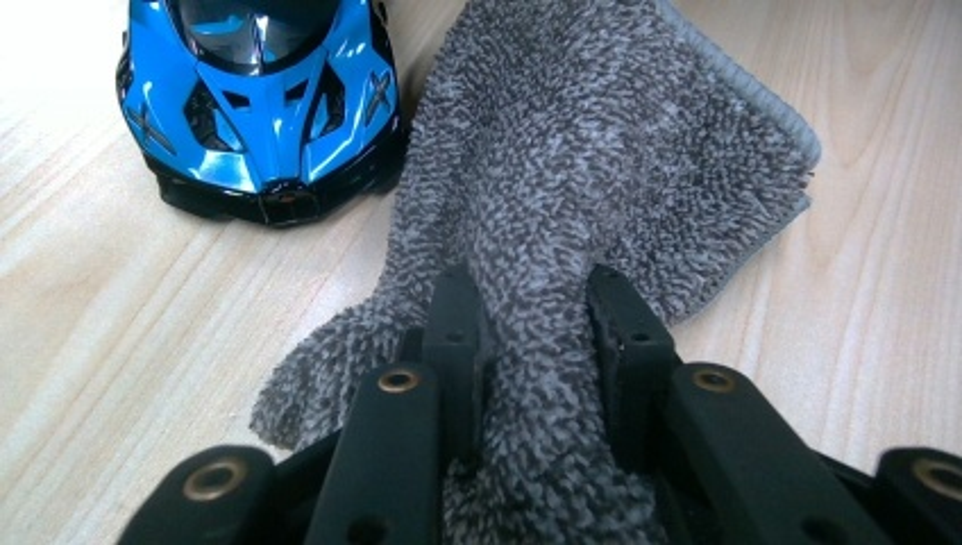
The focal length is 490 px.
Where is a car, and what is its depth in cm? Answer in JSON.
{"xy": [259, 89], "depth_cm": 12.3}
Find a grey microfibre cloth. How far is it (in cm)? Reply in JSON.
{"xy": [609, 153], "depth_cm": 9.6}
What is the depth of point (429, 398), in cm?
6.6
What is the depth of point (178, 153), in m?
0.118
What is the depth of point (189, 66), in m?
0.122
